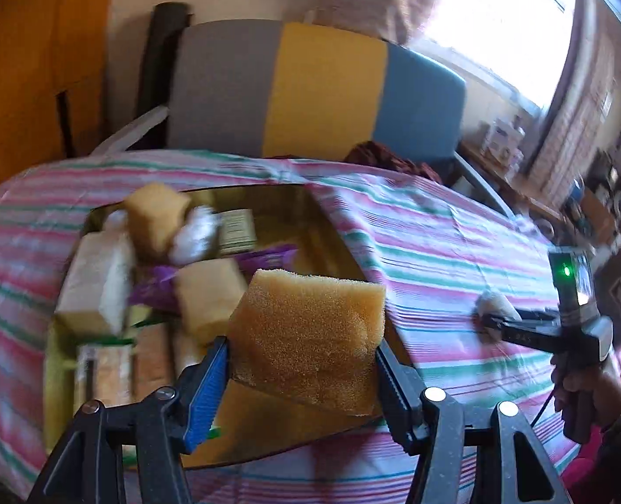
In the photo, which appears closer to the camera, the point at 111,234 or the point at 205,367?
the point at 205,367

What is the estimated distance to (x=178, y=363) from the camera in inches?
6.86

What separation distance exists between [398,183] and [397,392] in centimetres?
52.7

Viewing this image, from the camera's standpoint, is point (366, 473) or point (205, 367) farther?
point (366, 473)

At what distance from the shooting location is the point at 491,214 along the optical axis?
0.582 meters

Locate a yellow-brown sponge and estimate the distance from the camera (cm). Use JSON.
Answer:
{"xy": [309, 335], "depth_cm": 10.4}

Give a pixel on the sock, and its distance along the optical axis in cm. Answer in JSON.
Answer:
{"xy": [495, 302], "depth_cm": 29.1}

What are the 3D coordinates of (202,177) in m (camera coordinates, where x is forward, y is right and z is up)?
(0.414, -0.180, 0.127)

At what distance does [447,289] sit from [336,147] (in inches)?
29.34

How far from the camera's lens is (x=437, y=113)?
34.35 inches

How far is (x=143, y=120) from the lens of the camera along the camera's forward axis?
0.677 m

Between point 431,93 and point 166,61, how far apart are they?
1.028m

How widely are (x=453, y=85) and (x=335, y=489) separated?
1218 mm

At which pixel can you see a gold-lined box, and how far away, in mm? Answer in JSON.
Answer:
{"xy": [287, 208], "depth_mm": 352}

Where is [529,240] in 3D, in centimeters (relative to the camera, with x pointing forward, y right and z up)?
(57.1, 61.6, 4.4)

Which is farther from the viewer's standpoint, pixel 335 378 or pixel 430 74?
pixel 430 74

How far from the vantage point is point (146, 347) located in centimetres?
17.9

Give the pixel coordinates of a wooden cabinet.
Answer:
(20, 64)

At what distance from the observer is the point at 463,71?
0.986 metres

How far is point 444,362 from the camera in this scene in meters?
0.248

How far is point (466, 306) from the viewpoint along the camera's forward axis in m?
0.324
